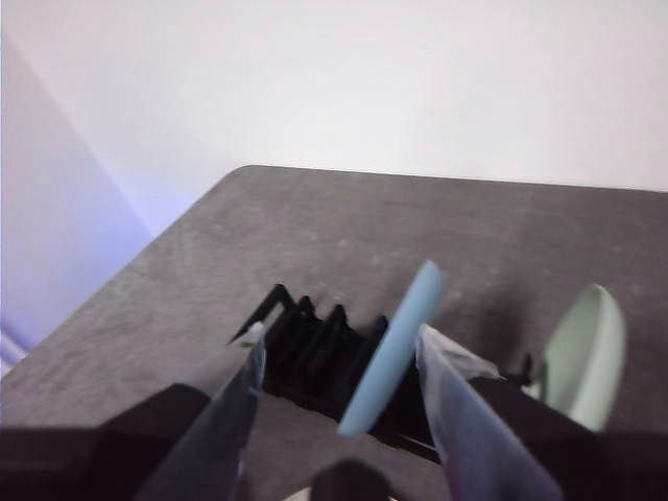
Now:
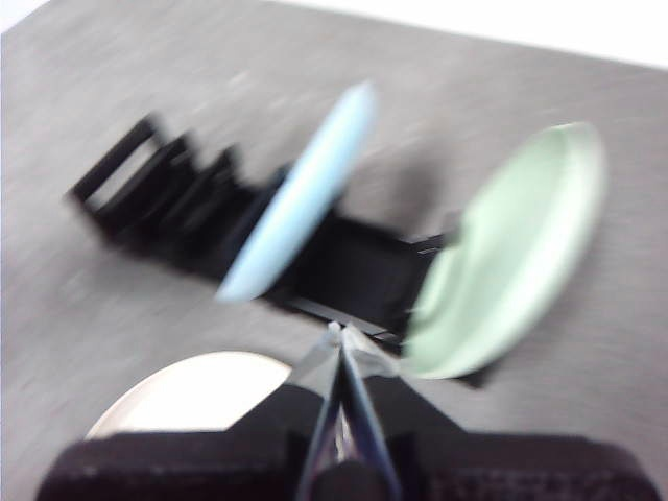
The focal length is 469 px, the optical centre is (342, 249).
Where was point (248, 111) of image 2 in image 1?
[355, 267]
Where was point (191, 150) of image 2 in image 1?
[312, 305]
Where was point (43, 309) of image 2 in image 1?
hidden
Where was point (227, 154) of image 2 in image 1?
[338, 309]
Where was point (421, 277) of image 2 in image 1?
hidden
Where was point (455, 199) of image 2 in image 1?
[536, 336]
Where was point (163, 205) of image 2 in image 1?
[293, 351]
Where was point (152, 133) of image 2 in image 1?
[285, 296]
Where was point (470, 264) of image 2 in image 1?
[548, 399]
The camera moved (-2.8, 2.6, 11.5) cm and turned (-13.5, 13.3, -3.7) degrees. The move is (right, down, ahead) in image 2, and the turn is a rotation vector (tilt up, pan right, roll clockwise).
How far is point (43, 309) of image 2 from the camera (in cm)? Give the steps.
Same point in image 1: hidden, so can't triangulate
Depth ≈ 45.2 cm
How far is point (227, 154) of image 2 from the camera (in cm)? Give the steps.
Same point in image 1: (338, 309)
Lens distortion: small
With the camera's turn undone = (338, 309) rotated by (13.5, -13.3, 3.7) degrees = (226, 194)
Disparity in y = 194 - 154 = 40 px
Pixels from centre = 194 - 249 = -55 px
Depth = (focal length * move down - pixels from centre * move ahead) / disparity = (469 * 2.6 - (-55) * 11.5) / 40 = (1219.4 - (-632.5)) / 40 = 1851.9 / 40 = 46.3 cm
